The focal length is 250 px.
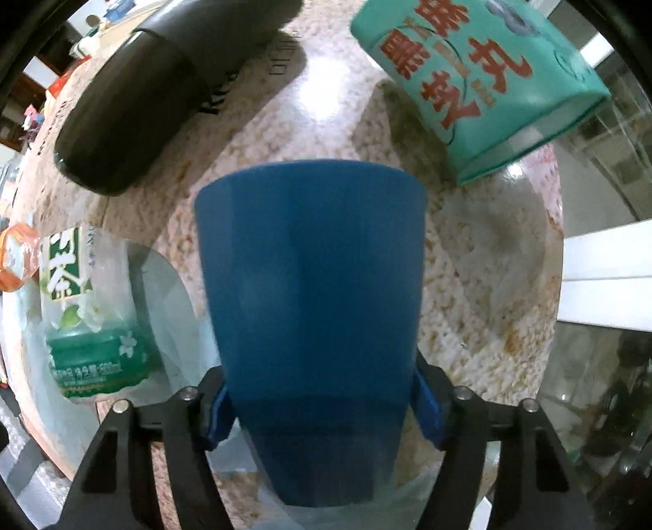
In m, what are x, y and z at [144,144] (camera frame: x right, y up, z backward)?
(-0.125, 0.086, -0.128)

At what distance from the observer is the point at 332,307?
0.204ft

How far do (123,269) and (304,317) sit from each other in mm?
156

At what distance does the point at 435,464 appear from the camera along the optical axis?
0.133 metres

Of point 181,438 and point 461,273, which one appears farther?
point 461,273

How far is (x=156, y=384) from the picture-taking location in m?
0.137

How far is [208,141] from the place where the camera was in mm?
151

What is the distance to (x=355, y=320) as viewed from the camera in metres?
0.064

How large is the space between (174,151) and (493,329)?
0.859 ft

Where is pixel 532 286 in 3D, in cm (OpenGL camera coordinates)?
(15.4, -1.4, -14.3)

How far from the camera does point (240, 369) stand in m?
0.070

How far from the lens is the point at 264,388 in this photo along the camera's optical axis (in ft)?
0.221

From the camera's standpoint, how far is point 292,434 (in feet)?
0.222

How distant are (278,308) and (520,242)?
0.177 meters

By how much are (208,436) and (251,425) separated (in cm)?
1.8

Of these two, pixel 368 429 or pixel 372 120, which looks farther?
pixel 372 120

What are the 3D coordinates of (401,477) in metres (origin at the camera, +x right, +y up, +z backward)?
(0.057, -0.157, -0.132)

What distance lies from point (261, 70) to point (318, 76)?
47 millimetres

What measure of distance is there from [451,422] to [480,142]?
10.1 cm

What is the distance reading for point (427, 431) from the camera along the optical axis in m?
0.070

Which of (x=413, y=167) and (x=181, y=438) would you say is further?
(x=413, y=167)
